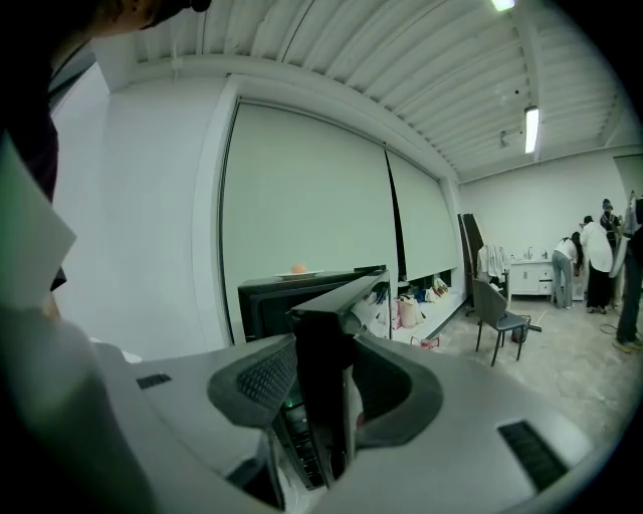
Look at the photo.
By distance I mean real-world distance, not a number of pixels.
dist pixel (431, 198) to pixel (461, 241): 4 ft
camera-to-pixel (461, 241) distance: 8 ft
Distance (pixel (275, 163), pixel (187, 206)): 2 ft
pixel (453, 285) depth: 8 ft
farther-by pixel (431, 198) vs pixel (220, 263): 5 ft
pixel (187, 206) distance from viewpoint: 2 ft
